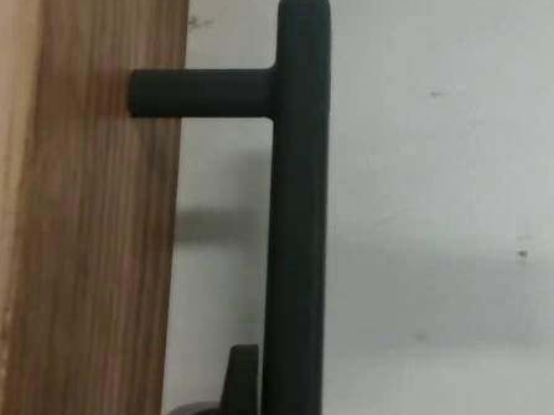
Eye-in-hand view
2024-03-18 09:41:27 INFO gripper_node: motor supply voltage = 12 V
Say which is nearer to the lens: point (528, 383) or the short black post at (200, 93).
The short black post at (200, 93).
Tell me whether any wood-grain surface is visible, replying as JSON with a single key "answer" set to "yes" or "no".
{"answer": "yes"}
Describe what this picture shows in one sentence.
A close-up of a black bar handle attached to a brown wood-grain surface, with a pale, slightly marked surface behind it.
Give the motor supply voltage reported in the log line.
12 V
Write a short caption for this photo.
Black bar handle on wood
